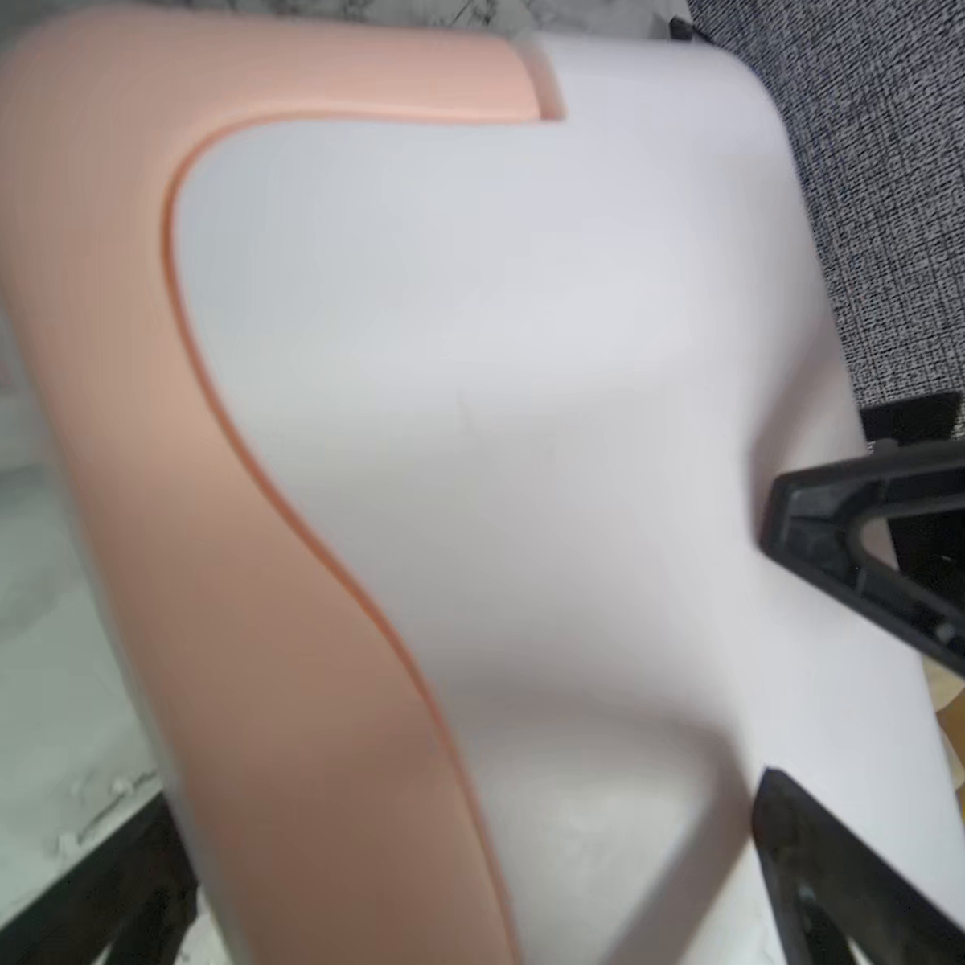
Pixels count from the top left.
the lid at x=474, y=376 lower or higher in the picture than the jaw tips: Higher.
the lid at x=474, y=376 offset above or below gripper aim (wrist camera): Up 69mm.
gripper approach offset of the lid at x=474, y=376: 7mm.
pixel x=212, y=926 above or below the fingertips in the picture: Below.
